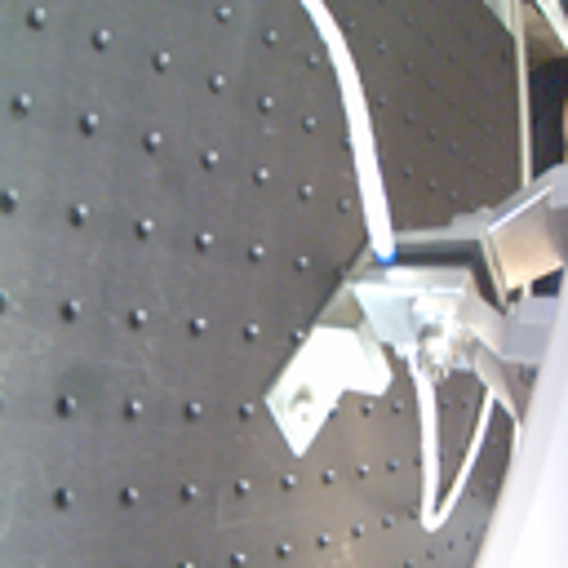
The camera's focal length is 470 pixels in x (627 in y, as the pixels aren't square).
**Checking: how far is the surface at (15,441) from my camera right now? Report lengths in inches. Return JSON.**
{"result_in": 5.3}

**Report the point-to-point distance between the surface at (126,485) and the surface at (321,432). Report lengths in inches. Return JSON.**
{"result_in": 3.7}

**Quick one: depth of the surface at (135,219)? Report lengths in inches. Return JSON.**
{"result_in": 6.4}

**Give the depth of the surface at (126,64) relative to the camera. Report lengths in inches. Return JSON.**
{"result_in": 6.3}

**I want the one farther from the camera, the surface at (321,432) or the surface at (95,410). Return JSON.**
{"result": "surface at (321,432)"}

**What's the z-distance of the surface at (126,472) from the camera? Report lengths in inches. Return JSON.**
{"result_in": 6.3}

